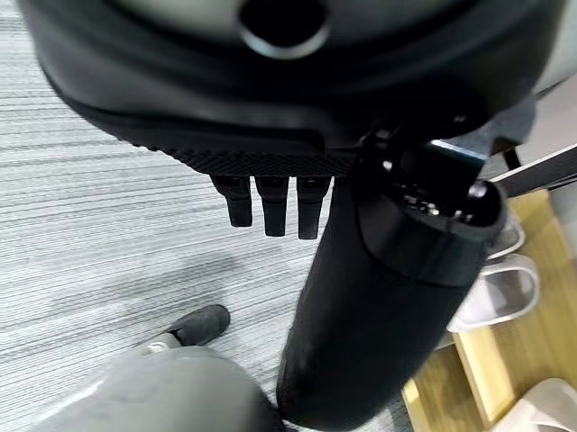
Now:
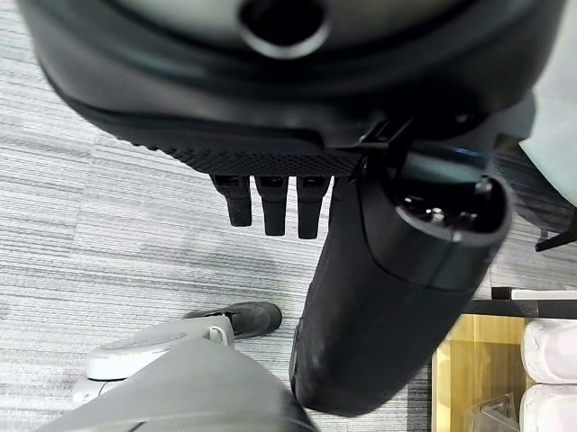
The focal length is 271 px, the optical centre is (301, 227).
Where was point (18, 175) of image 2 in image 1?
out of view
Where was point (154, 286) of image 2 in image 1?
[84, 337]
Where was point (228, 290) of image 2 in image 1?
[166, 309]
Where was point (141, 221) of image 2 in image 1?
[41, 278]
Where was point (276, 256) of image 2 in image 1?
[203, 259]
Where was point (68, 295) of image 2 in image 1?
out of view
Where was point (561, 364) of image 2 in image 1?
hidden
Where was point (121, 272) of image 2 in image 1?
[39, 337]
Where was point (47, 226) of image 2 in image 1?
out of view
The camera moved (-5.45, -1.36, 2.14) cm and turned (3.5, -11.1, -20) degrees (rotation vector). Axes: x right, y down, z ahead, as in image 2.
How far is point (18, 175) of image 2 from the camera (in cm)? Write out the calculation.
Same point in image 1: out of view, so can't triangulate
Depth by eye ~ 46.9 cm
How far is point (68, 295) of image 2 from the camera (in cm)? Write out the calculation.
Same point in image 1: out of view, so can't triangulate
Depth by eye ~ 47.2 cm
